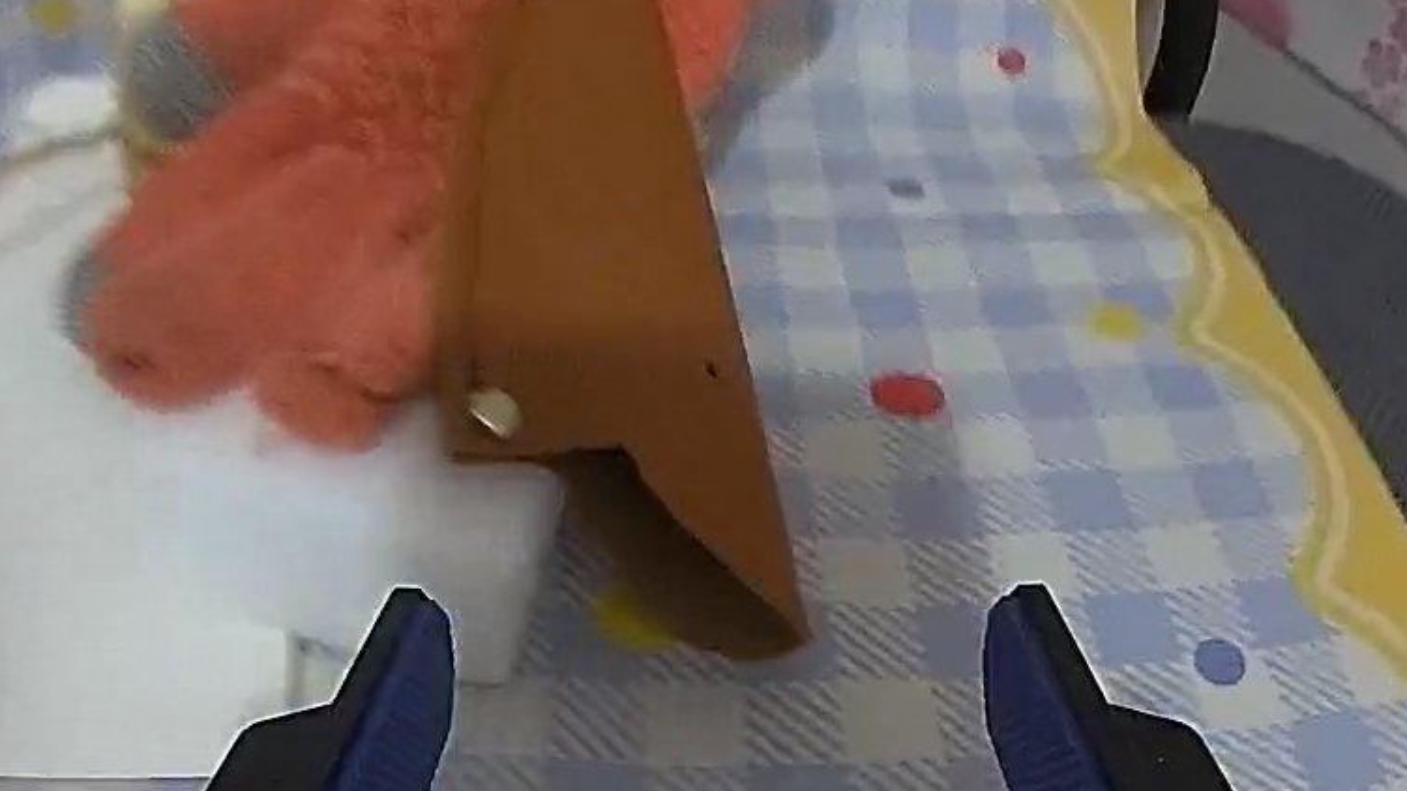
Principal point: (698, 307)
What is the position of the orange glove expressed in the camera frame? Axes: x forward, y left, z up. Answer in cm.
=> [20.8, 4.4, 5.3]
